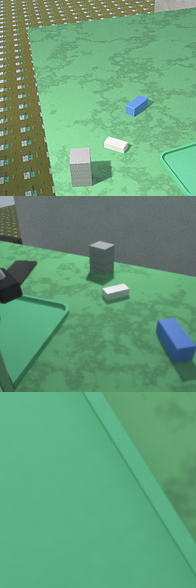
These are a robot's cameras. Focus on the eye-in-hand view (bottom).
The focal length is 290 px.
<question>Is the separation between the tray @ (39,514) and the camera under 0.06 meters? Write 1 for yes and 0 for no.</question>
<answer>0</answer>
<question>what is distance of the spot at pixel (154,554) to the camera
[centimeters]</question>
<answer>About 13.2 centimeters from the camera.</answer>
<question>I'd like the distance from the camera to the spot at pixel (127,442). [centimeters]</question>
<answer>Its depth is about 13.1 centimeters.</answer>
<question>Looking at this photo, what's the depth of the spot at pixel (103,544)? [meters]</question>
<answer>Around 0.136 meters.</answer>
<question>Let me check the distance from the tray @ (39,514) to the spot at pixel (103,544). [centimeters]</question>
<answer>Close to 3.4 centimeters.</answer>
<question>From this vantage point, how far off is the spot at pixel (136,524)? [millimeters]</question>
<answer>It's roughly 135 millimeters from the lens.</answer>
